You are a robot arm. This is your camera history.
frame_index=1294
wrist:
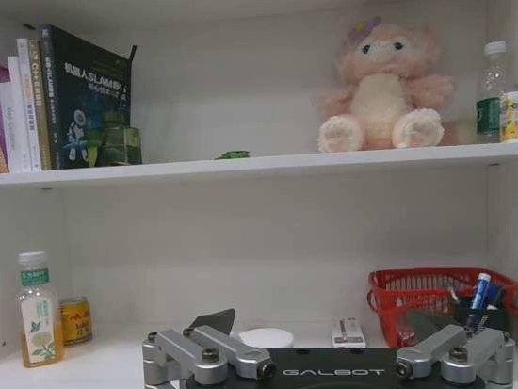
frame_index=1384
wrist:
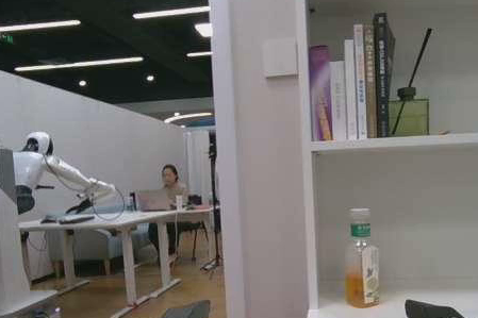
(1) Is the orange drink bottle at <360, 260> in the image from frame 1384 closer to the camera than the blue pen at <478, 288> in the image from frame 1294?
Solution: no
